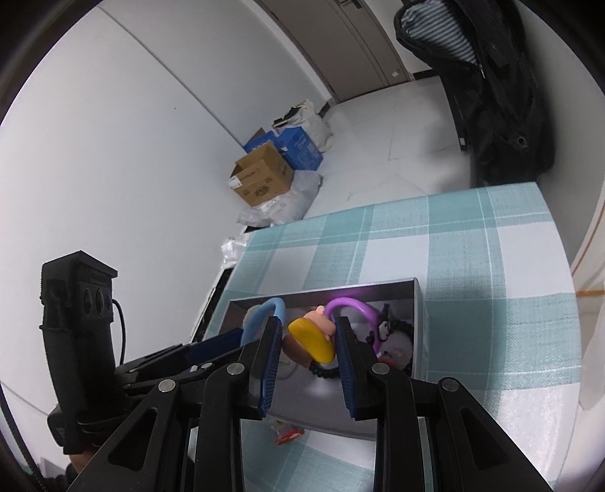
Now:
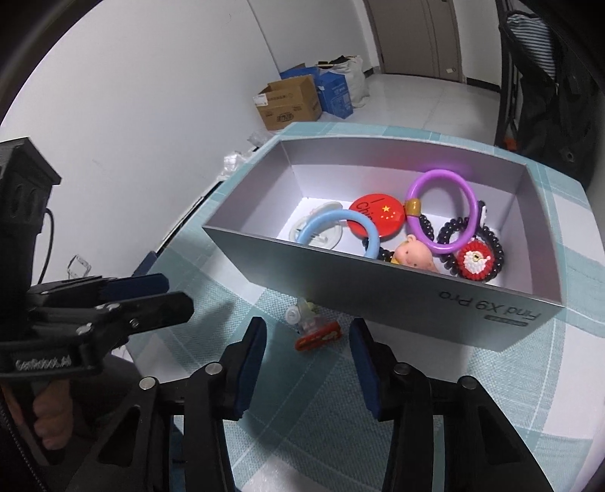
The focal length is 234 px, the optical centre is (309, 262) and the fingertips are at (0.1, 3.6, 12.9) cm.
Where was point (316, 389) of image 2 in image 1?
[296, 465]
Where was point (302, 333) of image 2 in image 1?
[277, 436]
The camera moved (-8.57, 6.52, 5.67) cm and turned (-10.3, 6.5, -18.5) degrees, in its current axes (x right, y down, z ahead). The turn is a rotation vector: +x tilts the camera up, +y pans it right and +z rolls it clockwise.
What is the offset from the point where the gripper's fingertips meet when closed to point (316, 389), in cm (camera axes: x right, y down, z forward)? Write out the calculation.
Match in image 1: (296, 465)
Lens distortion: too large to triangulate
Depth ~ 11.7 cm
Right of the camera ~ 0.4 cm
Down from the camera ~ 7.1 cm
From the fingertips = (right, down, depth) - fingertips = (0.4, 7.1, 11.7) - (0.1, 3.6, 12.9) = (0.3, 3.5, -1.2) cm
Between the fingers? no
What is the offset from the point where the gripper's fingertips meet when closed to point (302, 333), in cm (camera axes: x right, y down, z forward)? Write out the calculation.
Match in image 1: (277, 436)
Lens distortion: too large to triangulate
Depth ~ 12.5 cm
Right of the camera = (x - centre x) * depth / focal length = (302 - 309) * 12.5 / 234 = -0.4 cm
Down from the camera = (y - centre y) * depth / focal length = (333 - 262) * 12.5 / 234 = 3.8 cm
From the fingertips = (right, down, depth) - fingertips = (-0.4, 3.8, 12.5) - (0.1, 3.6, 12.9) = (-0.5, 0.2, -0.4) cm
Between the fingers? yes
